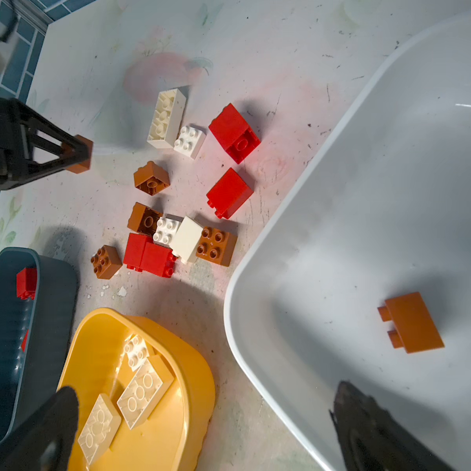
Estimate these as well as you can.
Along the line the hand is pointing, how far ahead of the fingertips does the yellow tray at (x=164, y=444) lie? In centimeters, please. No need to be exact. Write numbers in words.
ten centimetres
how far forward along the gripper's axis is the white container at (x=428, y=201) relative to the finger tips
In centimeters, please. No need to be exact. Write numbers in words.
twelve centimetres
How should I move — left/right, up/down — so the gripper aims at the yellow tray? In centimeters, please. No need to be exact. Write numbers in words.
left four centimetres and down twenty-two centimetres
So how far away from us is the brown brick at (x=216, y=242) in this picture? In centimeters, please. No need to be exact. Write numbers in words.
twenty-seven centimetres
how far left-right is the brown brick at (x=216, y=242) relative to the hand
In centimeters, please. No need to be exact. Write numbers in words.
right two centimetres
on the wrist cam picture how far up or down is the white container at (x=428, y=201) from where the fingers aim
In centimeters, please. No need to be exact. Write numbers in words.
up three centimetres
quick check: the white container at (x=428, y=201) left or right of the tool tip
right
